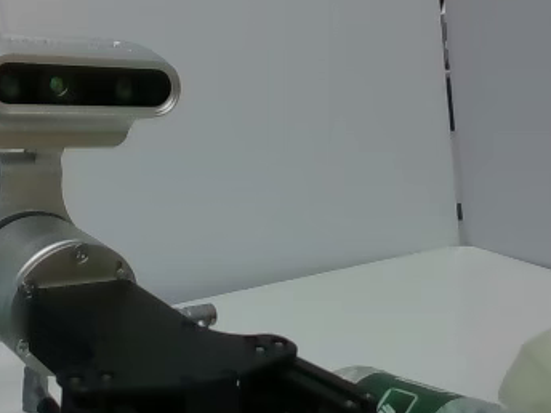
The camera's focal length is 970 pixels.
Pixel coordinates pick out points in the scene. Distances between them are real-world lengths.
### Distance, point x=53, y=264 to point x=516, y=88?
Roughly 0.554 m.

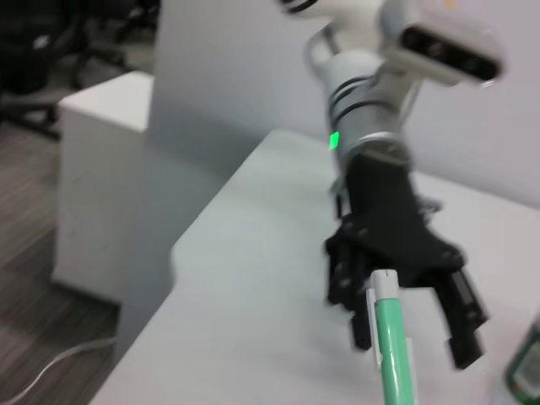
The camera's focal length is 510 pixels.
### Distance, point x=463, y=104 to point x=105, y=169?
Roughly 0.888 m.

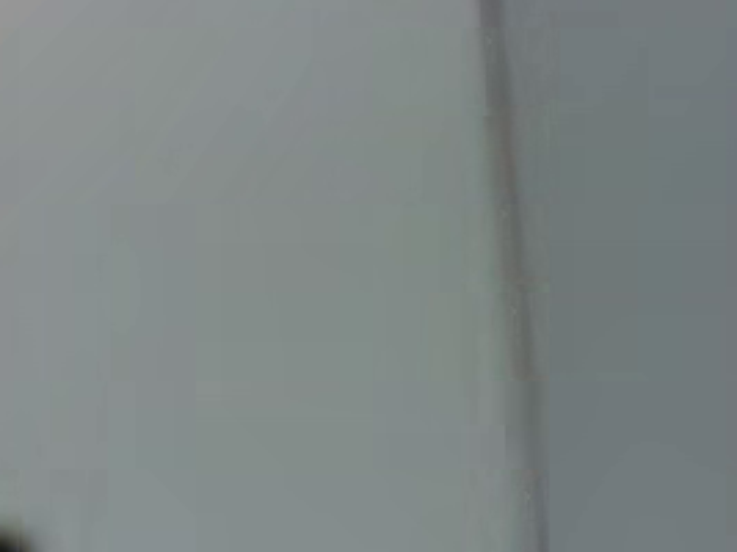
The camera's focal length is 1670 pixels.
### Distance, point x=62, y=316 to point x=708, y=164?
Roughly 0.354 m.

